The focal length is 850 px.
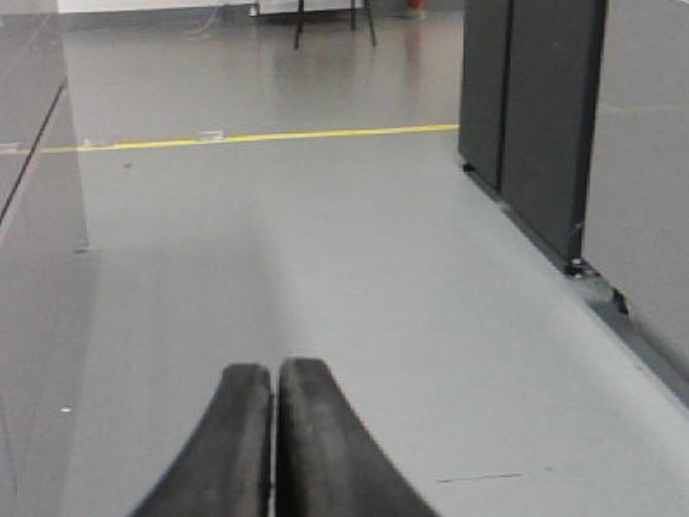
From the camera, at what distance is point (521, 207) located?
247.7cm

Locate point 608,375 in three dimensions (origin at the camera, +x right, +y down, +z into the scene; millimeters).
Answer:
(529, 235, 1816)

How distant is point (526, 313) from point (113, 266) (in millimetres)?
1066

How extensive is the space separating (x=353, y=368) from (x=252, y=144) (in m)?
1.585

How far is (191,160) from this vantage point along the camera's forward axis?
306.7 cm

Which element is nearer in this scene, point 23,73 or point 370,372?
point 23,73

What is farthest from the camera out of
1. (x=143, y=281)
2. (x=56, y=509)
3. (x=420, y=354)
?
(x=143, y=281)

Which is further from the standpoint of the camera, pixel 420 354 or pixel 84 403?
pixel 420 354

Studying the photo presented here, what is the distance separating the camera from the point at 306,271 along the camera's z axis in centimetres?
223.5

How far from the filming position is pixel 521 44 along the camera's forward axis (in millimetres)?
2359

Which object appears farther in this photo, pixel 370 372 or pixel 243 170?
pixel 243 170

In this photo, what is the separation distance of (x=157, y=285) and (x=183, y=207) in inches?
20.82

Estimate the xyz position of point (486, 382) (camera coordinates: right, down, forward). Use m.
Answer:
(0.285, 0.249, 1.789)

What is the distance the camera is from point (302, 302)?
2.085 metres

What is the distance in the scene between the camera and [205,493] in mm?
83

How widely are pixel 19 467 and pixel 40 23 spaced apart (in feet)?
3.108

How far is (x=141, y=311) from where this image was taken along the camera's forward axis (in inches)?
80.06

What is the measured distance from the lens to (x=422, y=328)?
77.84 inches

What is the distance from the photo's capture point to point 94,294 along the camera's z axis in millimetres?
2118

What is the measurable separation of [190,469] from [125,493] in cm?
146.0

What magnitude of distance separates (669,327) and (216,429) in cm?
179.9

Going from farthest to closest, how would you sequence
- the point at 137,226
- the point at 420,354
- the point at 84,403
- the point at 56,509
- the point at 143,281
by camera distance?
the point at 137,226 > the point at 143,281 > the point at 420,354 > the point at 84,403 > the point at 56,509

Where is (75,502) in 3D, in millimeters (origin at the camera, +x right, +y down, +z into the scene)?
(-450, 407, 1432)
